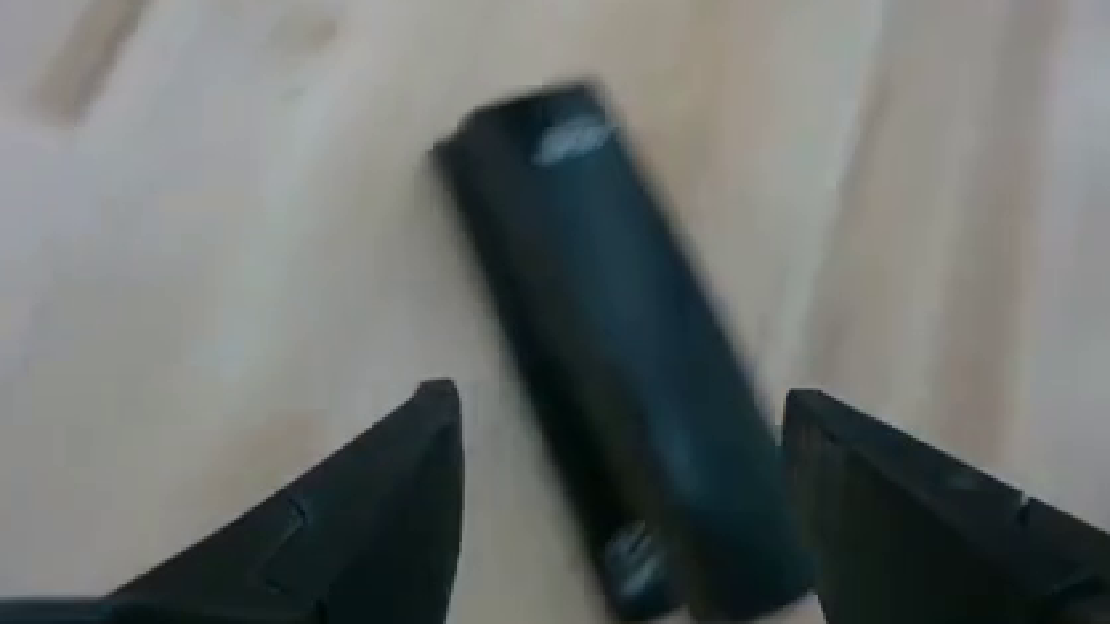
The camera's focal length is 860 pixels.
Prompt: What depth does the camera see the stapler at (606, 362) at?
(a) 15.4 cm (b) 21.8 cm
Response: a

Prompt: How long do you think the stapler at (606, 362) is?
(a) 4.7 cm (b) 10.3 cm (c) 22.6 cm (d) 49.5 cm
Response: b

